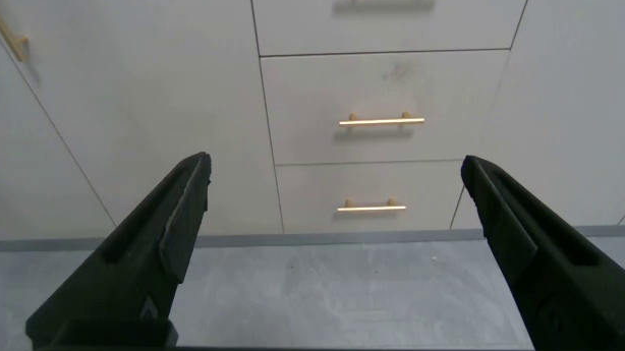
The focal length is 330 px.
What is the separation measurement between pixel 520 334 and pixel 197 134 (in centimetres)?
77.7

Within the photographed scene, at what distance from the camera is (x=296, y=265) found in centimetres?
83.9

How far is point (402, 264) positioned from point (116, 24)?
2.509 ft

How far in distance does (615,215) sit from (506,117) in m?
0.56

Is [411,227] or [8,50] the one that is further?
[411,227]

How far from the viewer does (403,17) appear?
1.721 ft

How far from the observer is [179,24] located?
52.0 cm

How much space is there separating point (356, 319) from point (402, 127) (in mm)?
423

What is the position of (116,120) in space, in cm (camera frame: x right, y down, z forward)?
(-37.3, -10.5, 63.6)

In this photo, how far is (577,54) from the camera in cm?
58.1

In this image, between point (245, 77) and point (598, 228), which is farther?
point (598, 228)

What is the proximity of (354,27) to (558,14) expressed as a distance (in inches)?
13.10

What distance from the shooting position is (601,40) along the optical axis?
56.7 cm

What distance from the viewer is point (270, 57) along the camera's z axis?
561 millimetres

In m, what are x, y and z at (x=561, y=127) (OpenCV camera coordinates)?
(0.514, -0.099, 0.684)

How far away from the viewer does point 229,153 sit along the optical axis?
695 mm

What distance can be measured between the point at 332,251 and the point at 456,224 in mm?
345

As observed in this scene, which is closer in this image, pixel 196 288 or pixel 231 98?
pixel 231 98

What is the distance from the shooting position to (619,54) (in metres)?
0.58

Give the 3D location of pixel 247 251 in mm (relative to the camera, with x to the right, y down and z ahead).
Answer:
(-169, 200, 880)

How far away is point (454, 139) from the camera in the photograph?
69.1 cm
